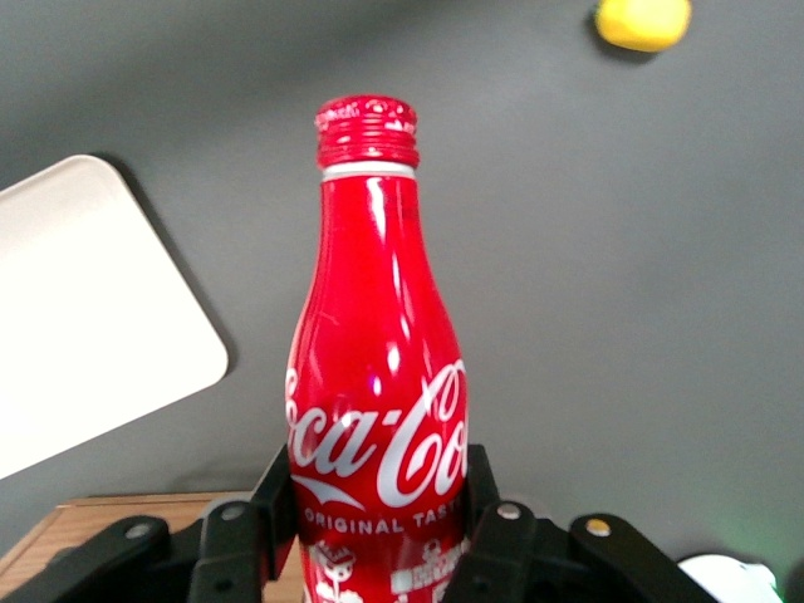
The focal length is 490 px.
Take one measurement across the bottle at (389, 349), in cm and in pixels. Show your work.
Real size ≈ 4.3 cm
Edge pixels: (292, 349), (457, 349)
Size in pixels = 457 - 292 = 165 px
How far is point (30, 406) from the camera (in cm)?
54.1
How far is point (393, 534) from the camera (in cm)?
11.8
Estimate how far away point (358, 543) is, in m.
0.118
